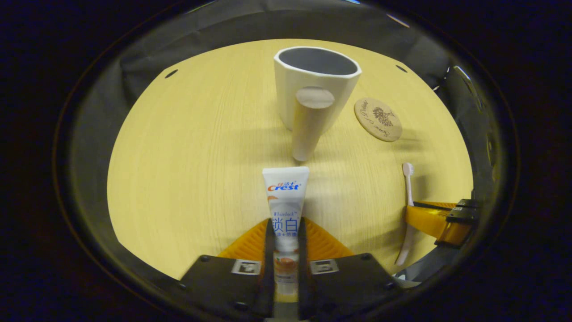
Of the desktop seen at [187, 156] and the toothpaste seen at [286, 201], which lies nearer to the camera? The toothpaste.
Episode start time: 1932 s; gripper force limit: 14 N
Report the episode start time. The episode start time is 1932 s.
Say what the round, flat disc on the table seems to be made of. Wood or cork
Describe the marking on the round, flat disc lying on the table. The disc has a dark design with some script-like writing on it.
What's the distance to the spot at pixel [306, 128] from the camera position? 9.4 centimeters.
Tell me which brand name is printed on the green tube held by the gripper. The tube in the gripper is mostly white rather than green, and the brand name on it is Crest.
